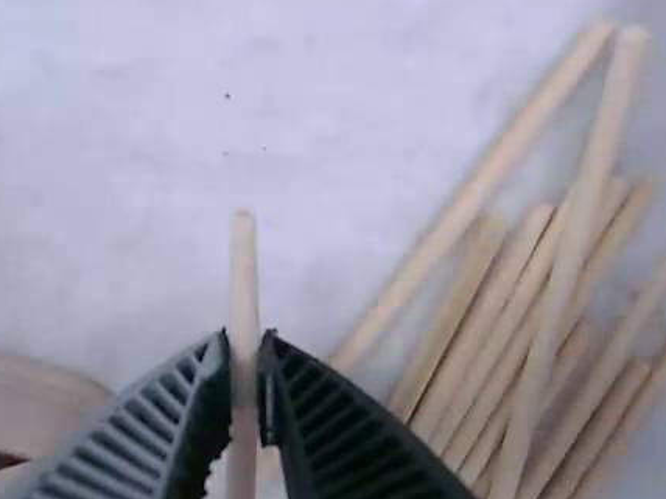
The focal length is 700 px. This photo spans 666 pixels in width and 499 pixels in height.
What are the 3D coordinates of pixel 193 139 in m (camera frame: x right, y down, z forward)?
(-0.030, -0.024, 0.148)

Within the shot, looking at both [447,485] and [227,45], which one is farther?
[227,45]

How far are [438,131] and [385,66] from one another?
1.8 centimetres

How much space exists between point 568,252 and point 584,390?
0.037 metres

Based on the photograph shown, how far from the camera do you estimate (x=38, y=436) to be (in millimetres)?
152

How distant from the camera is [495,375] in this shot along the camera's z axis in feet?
0.568

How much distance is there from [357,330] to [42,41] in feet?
0.308

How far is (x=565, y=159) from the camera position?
153 millimetres

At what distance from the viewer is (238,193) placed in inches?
6.05

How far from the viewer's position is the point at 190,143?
14.9 centimetres

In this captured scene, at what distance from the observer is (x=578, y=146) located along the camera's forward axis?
0.152 m

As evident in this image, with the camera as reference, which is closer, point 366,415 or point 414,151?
point 366,415

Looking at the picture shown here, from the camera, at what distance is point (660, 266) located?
162mm

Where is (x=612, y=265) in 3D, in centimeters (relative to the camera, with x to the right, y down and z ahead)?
(6.2, 0.3, 16.3)

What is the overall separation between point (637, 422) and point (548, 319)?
3.8 cm

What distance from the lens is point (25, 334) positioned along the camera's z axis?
6.53 inches
